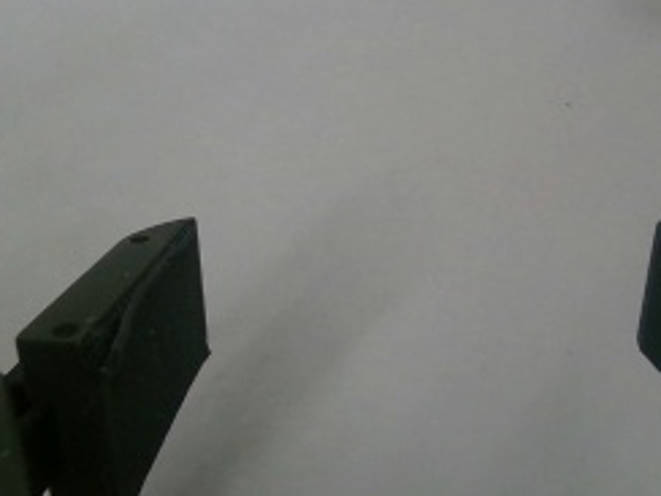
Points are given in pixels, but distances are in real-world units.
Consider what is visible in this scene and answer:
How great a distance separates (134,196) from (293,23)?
0.274 feet

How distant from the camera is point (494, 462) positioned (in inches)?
6.01

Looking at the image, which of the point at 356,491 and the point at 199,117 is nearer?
the point at 356,491

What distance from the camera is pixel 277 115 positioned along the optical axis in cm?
18.2

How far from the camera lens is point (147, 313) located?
0.267 ft

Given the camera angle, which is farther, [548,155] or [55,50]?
[548,155]

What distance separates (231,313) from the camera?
0.15m

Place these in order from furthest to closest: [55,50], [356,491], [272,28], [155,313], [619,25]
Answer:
1. [619,25]
2. [272,28]
3. [55,50]
4. [356,491]
5. [155,313]

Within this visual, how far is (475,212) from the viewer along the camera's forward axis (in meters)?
0.18

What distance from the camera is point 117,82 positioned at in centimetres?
17.3

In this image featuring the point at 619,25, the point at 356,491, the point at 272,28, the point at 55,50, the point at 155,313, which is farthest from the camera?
the point at 619,25

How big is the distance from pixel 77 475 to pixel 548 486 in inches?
4.94

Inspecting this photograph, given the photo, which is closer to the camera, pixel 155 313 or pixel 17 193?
pixel 155 313

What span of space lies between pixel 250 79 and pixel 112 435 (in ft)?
0.45

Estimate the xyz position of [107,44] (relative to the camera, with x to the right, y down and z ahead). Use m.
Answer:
(-0.066, -0.060, 0.177)

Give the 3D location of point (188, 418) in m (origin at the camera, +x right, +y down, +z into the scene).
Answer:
(-0.033, 0.040, 0.140)

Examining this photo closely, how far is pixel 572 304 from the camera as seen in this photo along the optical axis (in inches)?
7.05

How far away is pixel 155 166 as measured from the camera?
165 mm

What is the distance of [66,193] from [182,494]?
0.08 meters

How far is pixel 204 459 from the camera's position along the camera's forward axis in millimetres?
137

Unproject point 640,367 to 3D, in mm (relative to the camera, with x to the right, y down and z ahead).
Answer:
(96, 37, 176)

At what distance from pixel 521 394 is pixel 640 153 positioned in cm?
11.3

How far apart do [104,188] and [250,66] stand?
0.06 m
